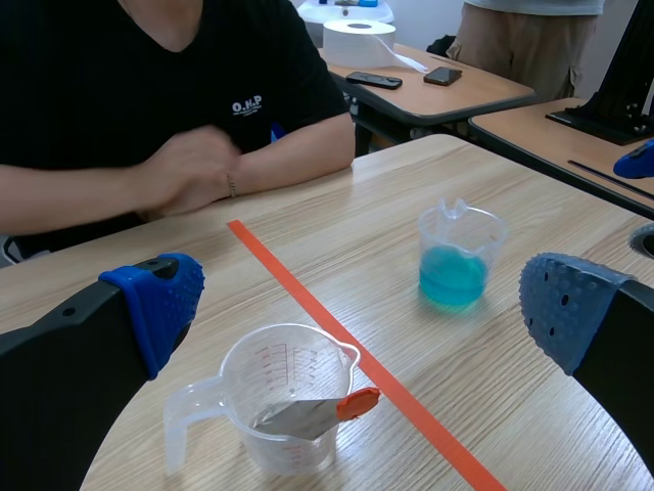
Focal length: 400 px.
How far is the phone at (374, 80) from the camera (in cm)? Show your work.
Real span ≈ 15.7 cm
Edges: (348, 76), (401, 85)
Span in pixels = √((401 - 348)² + (85 - 76)²) = 54 px
Depth = focal length × real span / span in pixels = 400 × 15.7 / 54 = 116.3 cm
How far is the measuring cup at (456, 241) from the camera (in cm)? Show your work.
Real span ≈ 11.7 cm
Edges: (432, 299), (470, 208)
Span in pixels = √((470 - 432)² + (299 - 208)²) = 99 px
Depth = focal length × real span / span in pixels = 400 × 11.7 / 99 = 47.3 cm
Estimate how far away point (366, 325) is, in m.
0.434
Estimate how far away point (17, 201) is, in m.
0.445
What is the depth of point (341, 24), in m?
1.255
